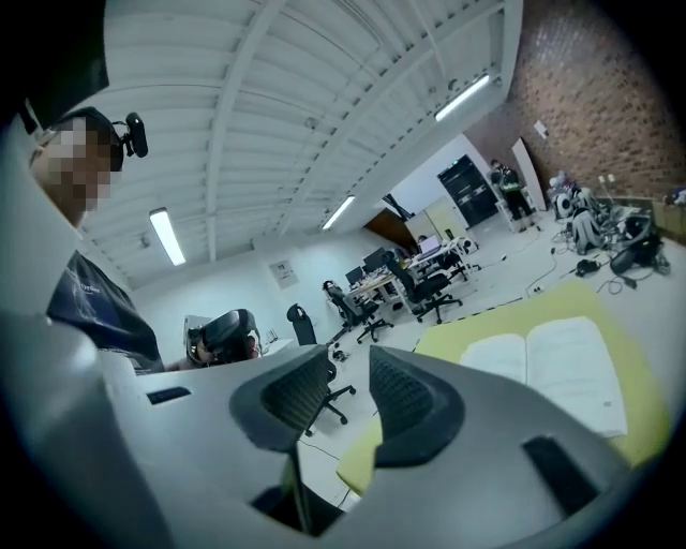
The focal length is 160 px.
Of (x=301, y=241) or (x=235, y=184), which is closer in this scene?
(x=235, y=184)

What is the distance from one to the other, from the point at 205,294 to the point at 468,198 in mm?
9727

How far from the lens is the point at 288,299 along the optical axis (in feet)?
10.523

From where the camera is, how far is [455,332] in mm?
482

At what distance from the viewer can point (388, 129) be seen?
2169mm

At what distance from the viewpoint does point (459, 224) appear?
4.500m

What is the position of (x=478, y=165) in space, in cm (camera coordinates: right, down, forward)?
(595.7, -466.5, 527.7)

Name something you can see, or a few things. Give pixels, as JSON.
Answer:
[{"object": "book", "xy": [547, 365]}]

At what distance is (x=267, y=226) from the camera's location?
3.195m

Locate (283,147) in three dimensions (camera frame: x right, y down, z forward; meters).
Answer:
(-0.768, -1.523, 1.665)

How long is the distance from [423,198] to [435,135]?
15.202 ft

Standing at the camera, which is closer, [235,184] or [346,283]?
[235,184]

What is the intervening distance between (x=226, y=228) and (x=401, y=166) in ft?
12.459

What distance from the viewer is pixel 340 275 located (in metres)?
4.335

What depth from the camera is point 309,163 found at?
2.179 meters

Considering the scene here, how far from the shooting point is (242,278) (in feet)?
9.391

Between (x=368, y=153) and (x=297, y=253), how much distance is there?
2628 millimetres

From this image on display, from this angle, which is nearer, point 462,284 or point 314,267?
point 462,284
